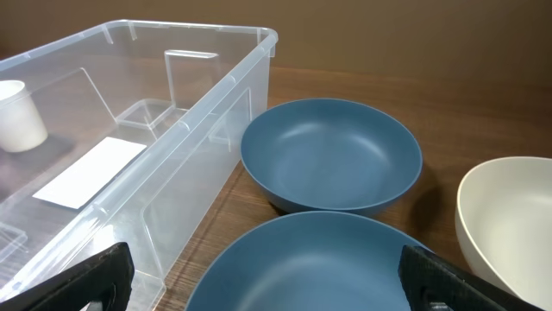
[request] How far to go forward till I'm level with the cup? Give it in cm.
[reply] Roughly 24.2 centimeters.
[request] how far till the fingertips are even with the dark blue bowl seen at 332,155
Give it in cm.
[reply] Roughly 27.1 centimeters.
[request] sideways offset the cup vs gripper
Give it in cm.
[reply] Left: 30.4 centimeters.
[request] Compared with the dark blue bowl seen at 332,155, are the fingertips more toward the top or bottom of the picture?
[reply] Bottom.
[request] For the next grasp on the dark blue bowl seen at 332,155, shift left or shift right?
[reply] Right.
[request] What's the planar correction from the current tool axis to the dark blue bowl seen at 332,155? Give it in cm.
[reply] Right: 7.7 centimeters, then down: 8.6 centimeters.
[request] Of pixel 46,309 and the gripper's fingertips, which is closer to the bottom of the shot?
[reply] Pixel 46,309.
